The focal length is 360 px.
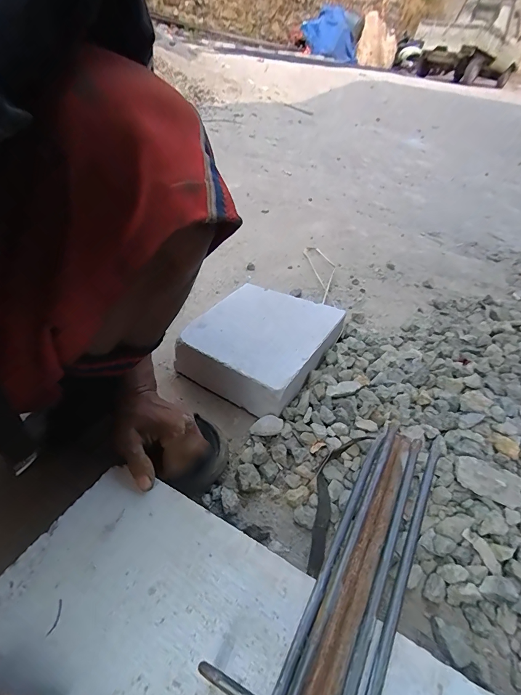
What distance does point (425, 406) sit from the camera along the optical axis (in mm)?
548

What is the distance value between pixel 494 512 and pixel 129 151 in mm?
493

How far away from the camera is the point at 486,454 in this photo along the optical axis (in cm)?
47.0

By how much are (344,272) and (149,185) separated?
854 mm

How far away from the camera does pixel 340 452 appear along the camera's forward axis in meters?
0.478

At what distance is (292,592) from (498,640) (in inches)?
8.89

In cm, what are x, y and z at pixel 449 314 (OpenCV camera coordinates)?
(43.6, -7.6, 82.5)

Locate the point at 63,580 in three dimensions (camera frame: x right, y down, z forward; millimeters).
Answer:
(-164, 194, 297)

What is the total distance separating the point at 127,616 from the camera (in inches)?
11.04

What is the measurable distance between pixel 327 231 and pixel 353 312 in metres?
0.419

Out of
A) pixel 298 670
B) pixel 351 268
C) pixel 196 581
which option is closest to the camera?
pixel 298 670

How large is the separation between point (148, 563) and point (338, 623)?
6.37 inches

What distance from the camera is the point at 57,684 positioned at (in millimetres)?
251

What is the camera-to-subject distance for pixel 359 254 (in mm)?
1059

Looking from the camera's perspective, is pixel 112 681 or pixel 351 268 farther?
pixel 351 268

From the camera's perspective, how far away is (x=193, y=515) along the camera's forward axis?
34.0cm

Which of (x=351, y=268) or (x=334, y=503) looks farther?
(x=351, y=268)

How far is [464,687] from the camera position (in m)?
0.252

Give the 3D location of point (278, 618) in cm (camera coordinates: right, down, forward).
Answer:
(1.4, 21.3, 28.1)

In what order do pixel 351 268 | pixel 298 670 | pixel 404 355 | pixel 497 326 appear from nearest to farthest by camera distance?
pixel 298 670 → pixel 404 355 → pixel 497 326 → pixel 351 268

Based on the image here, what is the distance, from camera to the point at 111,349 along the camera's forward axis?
28.1 centimetres

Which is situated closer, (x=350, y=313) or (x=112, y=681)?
(x=112, y=681)

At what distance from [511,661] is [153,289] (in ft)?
1.510
